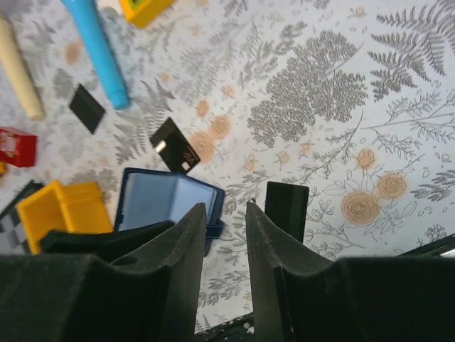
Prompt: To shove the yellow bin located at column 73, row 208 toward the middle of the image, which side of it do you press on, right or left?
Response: left

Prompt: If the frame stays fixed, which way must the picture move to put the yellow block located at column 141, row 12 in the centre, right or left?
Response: right

